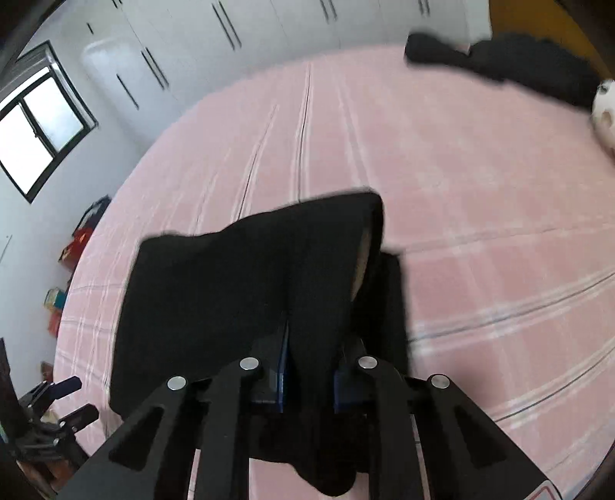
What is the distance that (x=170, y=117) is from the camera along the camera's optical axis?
1924mm

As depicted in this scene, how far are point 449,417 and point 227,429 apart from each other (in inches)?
2.44

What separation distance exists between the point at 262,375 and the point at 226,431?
0.099 feet

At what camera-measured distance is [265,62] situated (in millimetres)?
1563

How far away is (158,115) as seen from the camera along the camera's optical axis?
187.4cm

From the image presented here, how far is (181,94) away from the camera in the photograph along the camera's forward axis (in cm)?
172.6

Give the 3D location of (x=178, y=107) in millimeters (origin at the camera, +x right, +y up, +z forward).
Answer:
(-1377, 1609, 1851)

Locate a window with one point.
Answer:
[39,135]

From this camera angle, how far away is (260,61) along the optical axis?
61.15 inches

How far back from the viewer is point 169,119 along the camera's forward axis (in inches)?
76.83

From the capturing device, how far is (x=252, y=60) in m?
1.541

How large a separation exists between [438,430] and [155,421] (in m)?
0.086

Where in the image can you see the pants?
[238,292]

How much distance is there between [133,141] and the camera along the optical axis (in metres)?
2.052

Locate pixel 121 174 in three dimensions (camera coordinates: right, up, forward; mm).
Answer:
(-2174, 994, 1978)
